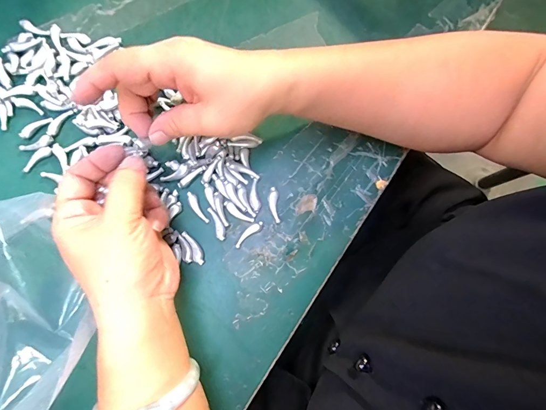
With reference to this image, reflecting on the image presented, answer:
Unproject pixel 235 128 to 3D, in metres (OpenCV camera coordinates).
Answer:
(-0.026, -0.052, 0.224)

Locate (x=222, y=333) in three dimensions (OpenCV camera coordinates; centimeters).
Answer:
(-4.1, 10.5, 26.5)

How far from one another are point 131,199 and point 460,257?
0.685 feet

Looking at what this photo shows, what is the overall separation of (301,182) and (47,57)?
26.2 cm

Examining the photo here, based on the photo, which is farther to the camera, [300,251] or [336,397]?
[300,251]

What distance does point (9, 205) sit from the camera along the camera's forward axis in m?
0.224

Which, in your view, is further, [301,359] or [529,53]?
[301,359]

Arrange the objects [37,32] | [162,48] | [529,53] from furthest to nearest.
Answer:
[37,32] → [529,53] → [162,48]

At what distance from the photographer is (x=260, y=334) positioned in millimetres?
265

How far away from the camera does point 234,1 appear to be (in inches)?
12.59

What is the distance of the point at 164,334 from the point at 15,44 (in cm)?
30.5

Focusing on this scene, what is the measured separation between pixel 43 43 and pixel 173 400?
0.330 m

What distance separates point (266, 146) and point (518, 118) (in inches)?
7.62

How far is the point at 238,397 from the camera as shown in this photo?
0.842 ft

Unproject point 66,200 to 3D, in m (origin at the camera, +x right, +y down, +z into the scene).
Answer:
(-0.135, -0.003, 0.214)

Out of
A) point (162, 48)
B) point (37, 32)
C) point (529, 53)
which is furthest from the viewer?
point (37, 32)

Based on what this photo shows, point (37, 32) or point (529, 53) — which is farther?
point (37, 32)

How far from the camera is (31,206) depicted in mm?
230

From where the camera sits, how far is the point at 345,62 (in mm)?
225

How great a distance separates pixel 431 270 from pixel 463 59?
15.4cm

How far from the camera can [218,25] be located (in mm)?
314

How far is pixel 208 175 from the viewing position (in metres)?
0.282

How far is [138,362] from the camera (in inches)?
7.76
